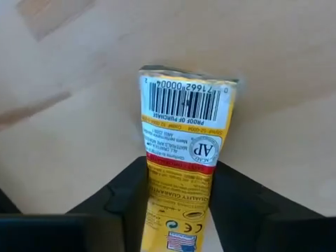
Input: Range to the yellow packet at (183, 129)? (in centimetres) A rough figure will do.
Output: 8
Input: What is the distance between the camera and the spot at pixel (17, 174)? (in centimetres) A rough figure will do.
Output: 13
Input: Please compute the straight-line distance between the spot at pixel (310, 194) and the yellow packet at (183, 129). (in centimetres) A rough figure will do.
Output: 9
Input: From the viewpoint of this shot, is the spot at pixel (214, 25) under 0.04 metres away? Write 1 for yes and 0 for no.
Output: 0
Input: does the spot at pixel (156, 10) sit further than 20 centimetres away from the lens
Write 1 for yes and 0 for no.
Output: 0
